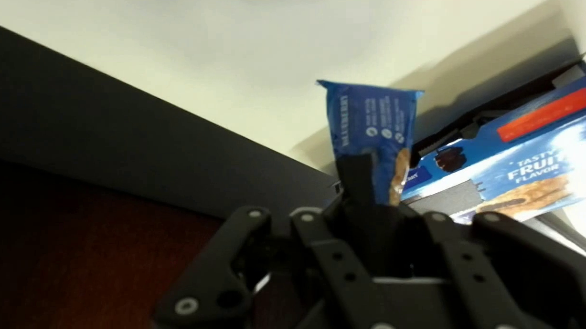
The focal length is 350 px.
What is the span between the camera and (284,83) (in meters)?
0.243

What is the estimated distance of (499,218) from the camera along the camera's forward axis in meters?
0.122

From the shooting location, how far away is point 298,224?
0.119 metres

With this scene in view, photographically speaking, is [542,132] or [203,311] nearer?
[203,311]

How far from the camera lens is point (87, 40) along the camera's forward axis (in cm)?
20.3

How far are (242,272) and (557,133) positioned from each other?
9.60 inches

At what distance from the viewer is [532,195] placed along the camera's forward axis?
31.0 cm

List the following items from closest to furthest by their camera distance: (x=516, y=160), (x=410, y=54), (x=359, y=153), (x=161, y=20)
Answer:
1. (x=359, y=153)
2. (x=161, y=20)
3. (x=410, y=54)
4. (x=516, y=160)

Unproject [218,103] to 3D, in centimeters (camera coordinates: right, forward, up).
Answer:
(-5.4, 25.6, 4.4)

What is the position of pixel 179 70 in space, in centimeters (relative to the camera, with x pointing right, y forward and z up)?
(-7.3, 22.6, 6.0)

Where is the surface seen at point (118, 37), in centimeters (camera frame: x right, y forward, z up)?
(-10.0, 20.2, 7.3)

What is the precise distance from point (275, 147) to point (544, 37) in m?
0.208

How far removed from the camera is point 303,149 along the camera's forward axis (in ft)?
1.029

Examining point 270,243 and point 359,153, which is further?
point 359,153

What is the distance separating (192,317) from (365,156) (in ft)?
0.309

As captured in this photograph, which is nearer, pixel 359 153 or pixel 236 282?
pixel 236 282

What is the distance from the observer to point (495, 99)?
0.271 metres

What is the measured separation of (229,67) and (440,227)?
0.165 m

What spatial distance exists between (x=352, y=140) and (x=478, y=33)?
0.136 m

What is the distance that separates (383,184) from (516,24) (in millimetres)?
157

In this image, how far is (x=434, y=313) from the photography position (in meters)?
0.085

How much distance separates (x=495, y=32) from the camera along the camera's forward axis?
0.727 feet

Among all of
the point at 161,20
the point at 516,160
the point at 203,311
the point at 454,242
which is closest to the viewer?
the point at 203,311
